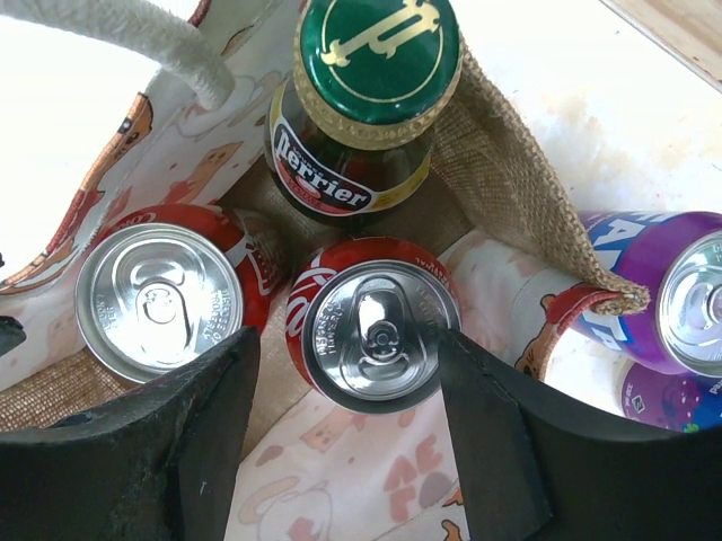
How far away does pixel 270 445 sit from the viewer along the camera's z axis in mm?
242

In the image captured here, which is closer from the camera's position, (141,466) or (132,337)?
(141,466)

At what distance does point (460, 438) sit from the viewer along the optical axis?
4.63 inches

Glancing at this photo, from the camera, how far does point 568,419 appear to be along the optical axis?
73 mm

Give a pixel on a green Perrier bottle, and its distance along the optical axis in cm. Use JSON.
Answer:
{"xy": [372, 68], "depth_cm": 6.7}

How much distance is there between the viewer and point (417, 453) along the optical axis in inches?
7.21

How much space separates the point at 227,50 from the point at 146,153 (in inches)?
1.51

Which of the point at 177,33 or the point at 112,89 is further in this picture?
the point at 112,89

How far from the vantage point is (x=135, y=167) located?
131 mm

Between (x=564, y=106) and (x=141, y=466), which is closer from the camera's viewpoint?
(x=141, y=466)

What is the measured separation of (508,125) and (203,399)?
0.094 metres

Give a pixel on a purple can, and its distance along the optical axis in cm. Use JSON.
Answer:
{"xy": [677, 304], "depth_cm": 15.6}

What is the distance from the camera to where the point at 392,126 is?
0.072m

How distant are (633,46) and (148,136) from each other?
0.270m

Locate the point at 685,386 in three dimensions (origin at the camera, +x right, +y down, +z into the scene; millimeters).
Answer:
(173, 60, 232)

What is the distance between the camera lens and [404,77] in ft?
0.223

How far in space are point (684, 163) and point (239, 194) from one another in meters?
0.264

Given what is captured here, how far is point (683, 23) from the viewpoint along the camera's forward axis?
230 millimetres

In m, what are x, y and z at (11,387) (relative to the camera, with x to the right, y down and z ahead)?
(-0.152, 0.049, 0.191)
